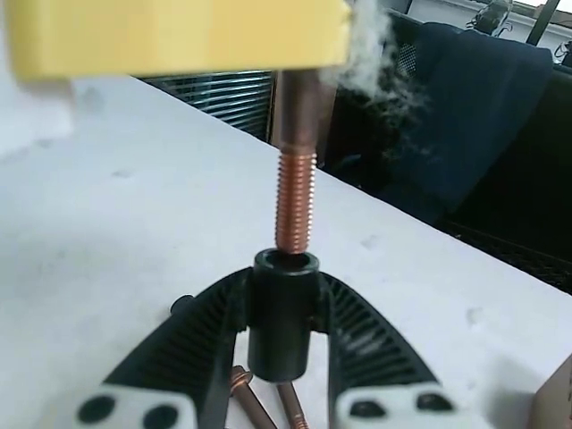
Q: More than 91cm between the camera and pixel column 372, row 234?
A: no
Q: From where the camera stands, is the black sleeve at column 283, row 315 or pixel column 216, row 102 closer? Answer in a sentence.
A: The black sleeve at column 283, row 315 is in front.
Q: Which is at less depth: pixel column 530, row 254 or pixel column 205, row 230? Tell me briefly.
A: Pixel column 205, row 230, by the look of it.
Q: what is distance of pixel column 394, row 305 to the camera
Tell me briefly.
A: 31.0cm from the camera.
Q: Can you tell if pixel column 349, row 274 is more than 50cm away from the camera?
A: no
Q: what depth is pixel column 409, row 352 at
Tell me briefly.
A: Close to 9.1cm.
